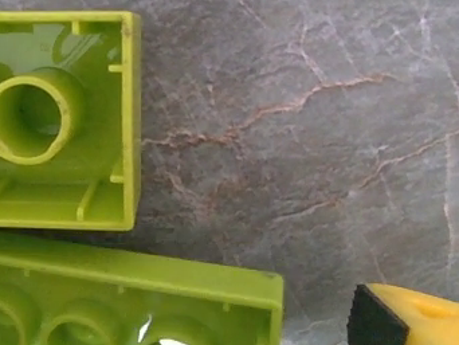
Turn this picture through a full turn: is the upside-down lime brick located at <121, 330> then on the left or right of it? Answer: left
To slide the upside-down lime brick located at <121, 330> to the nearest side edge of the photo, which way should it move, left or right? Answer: left
